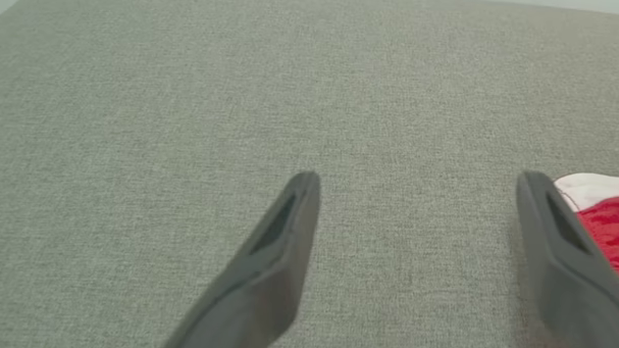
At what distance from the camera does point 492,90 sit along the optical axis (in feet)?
1.050

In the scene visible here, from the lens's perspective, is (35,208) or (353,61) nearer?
(35,208)

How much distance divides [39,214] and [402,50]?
0.794ft

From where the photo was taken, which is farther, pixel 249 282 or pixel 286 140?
pixel 286 140

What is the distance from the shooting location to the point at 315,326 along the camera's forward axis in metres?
0.222

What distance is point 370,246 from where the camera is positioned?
243mm

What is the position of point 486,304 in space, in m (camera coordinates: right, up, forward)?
(0.080, -0.060, 0.221)

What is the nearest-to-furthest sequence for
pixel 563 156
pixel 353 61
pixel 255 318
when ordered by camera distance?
pixel 255 318 → pixel 563 156 → pixel 353 61

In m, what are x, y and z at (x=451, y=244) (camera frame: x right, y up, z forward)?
(0.069, -0.035, 0.240)

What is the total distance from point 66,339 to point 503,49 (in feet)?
1.063

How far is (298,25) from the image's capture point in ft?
1.275

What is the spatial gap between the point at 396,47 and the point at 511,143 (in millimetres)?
125

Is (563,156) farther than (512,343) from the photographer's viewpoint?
Yes

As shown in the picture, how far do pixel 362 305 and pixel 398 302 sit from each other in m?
0.016

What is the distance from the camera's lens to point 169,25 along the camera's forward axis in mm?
395

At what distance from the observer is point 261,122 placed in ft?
0.999

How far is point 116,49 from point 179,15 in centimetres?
5.9

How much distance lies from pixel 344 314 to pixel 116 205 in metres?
0.128

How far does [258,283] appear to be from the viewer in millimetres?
82

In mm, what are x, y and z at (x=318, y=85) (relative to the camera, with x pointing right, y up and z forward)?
(5, 58, 329)

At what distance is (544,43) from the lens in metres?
0.372

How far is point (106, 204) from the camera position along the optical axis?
0.892 ft

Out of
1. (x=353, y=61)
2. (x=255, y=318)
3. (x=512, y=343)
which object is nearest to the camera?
(x=255, y=318)
